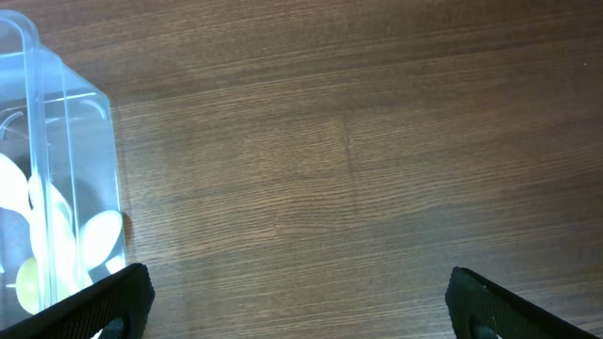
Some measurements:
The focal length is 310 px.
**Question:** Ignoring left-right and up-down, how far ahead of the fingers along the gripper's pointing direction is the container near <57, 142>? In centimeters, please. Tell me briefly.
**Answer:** About 18.9 cm.

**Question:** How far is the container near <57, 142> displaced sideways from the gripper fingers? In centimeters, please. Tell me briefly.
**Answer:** 22.3 cm to the left, approximately.

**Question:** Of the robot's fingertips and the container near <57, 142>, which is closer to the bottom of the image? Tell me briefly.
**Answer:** The robot's fingertips are nearer the bottom of the image than the container near <57, 142>.

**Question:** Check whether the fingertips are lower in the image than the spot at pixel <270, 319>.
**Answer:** No.

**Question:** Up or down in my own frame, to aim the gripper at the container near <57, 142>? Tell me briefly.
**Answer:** Move the gripper down.

